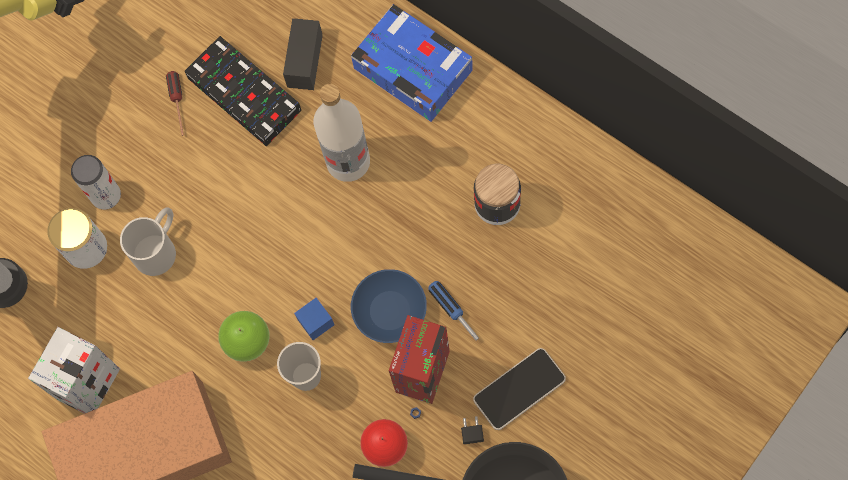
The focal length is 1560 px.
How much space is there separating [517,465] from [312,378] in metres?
0.358

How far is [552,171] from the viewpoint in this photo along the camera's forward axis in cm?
265.1

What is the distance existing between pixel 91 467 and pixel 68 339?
0.671 ft

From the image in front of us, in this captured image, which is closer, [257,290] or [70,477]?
[70,477]

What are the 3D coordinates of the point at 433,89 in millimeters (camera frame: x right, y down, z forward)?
(16, -255, 2642)

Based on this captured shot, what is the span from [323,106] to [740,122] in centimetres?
63.6

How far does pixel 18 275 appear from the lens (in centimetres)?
260.4

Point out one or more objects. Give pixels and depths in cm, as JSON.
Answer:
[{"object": "can", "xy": [95, 182], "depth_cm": 254.6}]

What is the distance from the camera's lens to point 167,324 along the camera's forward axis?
2.603 meters

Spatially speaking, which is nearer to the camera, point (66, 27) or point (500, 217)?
point (500, 217)

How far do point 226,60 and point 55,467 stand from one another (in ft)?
2.467

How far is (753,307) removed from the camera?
2564 millimetres

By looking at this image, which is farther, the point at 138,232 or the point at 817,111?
the point at 817,111

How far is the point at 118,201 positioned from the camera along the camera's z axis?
2.667m

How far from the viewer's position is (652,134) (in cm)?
256.2

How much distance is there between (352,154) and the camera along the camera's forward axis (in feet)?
8.367

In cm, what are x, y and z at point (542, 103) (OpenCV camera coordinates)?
(20.4, -23.5, 268.8)

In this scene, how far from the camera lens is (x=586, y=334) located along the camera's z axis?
2564mm
